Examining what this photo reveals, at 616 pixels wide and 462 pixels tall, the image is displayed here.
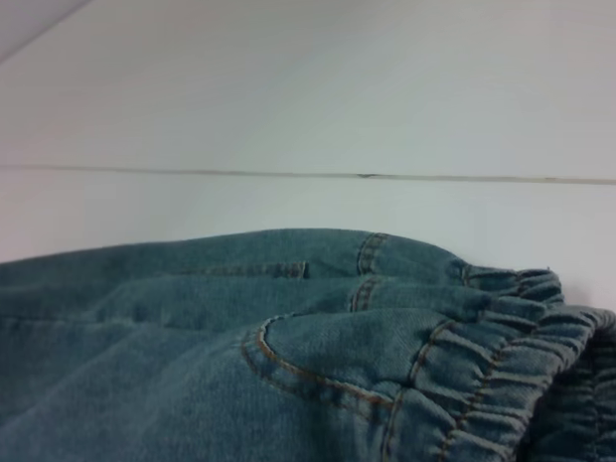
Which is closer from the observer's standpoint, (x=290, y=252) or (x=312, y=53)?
(x=290, y=252)

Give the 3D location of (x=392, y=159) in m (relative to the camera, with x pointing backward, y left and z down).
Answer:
(-0.425, -0.060, -0.051)

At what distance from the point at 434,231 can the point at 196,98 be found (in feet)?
1.120

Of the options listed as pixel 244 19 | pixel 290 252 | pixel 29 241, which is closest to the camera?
pixel 290 252

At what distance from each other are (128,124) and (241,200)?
0.226m

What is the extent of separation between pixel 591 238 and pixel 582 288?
1.41 inches

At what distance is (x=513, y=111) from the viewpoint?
42.5 centimetres

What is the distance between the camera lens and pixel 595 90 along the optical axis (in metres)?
0.416

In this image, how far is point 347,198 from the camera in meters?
0.406

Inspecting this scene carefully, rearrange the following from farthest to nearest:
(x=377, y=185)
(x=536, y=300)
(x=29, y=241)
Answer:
(x=29, y=241) > (x=377, y=185) > (x=536, y=300)

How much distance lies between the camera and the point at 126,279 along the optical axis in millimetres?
387

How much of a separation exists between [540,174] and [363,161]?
0.123m

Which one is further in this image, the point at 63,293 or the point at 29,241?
the point at 29,241

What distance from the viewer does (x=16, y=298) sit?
403mm

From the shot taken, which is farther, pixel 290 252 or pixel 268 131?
pixel 268 131

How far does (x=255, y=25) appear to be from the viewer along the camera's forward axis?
0.721 m

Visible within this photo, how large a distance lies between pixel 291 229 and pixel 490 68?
0.232m

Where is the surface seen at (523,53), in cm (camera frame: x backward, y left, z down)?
(-48.5, -17.3, -14.3)

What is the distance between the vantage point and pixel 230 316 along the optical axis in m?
0.325

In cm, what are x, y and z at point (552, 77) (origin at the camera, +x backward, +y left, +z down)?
(-44.4, -18.0, -11.3)

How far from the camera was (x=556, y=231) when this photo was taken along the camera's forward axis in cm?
32.6

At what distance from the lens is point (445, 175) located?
1.290 feet

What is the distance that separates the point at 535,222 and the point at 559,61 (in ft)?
0.614
